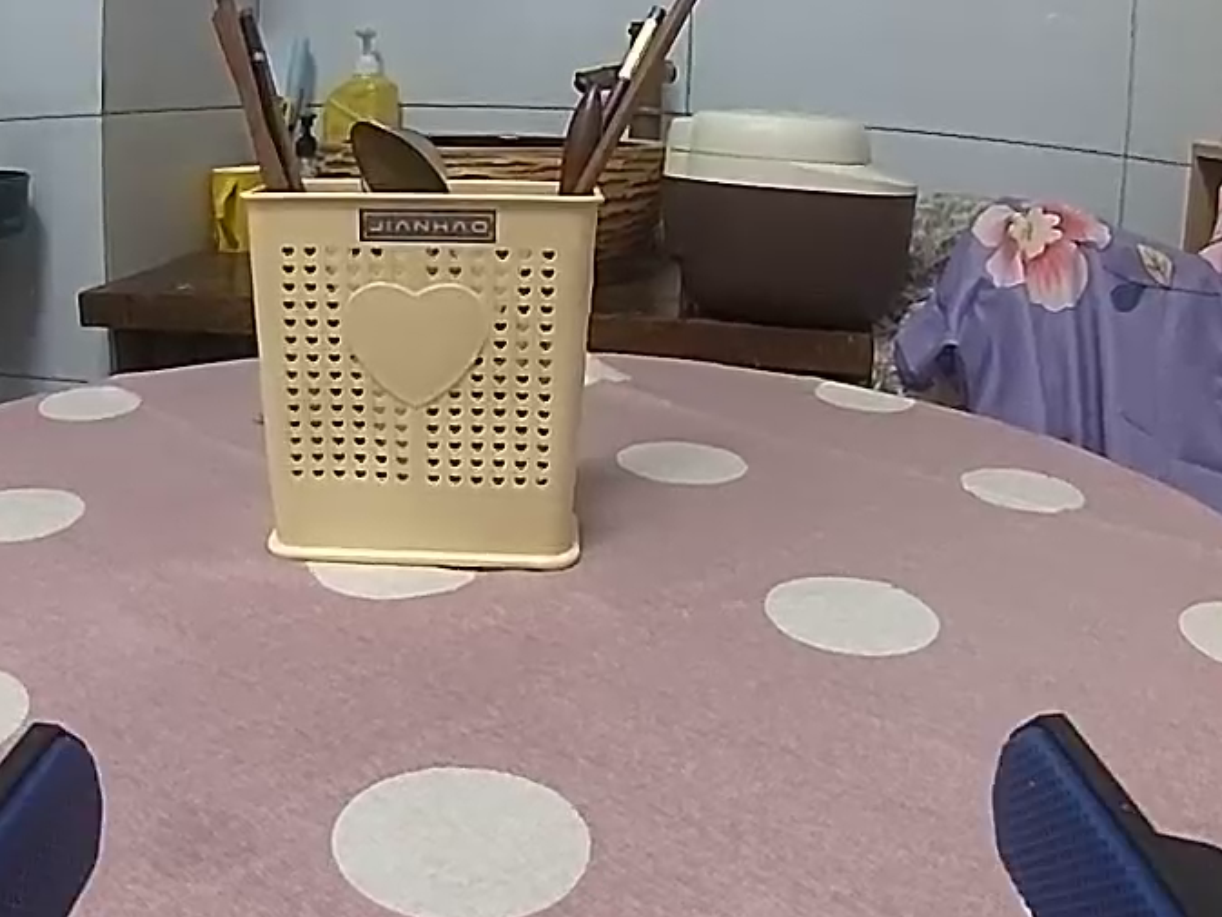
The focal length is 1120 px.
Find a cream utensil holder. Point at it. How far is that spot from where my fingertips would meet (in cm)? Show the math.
Where the fingertips would meet: pixel (555, 718), depth ≈ 12.9 cm
Cream utensil holder: pixel (418, 331), depth ≈ 43.7 cm
Forward = object depth - fingertip depth = 43.7 - 12.9 = 30.8 cm
Right of the fingertips ≈ -5.1 cm
Down from the fingertips ≈ -6.7 cm
Total distance = sqrt(forward^2 + right^2 + down^2) = sqrt(30.8^2 + (-5.1)^2 + (-6.7)^2) = 31.9 cm
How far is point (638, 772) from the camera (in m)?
0.322
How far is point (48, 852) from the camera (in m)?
0.093
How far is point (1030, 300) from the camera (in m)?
0.908
